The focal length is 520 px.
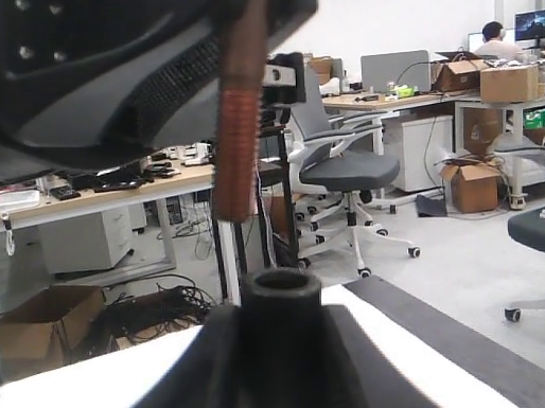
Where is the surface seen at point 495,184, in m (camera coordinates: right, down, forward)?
(1.373, -0.118, 3.190)

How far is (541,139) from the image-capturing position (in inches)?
136.34

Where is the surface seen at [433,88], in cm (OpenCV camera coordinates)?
(112.3, -80.8, 361.8)

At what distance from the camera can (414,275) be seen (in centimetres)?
254.9

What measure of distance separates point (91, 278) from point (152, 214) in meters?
0.759

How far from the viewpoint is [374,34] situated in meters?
4.379

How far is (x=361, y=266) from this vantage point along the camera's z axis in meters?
2.649

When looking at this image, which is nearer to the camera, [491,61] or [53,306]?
[53,306]

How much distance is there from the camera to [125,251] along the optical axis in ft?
10.521

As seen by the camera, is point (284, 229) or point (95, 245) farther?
point (95, 245)

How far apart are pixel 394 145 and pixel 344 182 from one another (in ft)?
3.974

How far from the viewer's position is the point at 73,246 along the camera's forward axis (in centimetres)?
300.5

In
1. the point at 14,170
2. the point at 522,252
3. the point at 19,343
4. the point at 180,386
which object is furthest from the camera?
the point at 522,252

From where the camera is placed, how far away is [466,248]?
278.5 centimetres

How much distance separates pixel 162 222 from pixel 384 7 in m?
2.695

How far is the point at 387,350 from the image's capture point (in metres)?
0.666

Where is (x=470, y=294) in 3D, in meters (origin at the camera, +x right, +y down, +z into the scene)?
(0.870, 0.396, 2.285)

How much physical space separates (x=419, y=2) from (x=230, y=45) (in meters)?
4.822

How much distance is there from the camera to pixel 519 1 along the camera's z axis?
15.449ft

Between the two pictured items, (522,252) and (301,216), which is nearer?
(522,252)

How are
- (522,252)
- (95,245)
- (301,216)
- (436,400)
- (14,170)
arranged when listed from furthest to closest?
1. (301,216)
2. (95,245)
3. (522,252)
4. (436,400)
5. (14,170)

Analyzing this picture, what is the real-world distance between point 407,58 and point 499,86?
72.2 centimetres

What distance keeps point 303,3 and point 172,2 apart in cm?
2.7
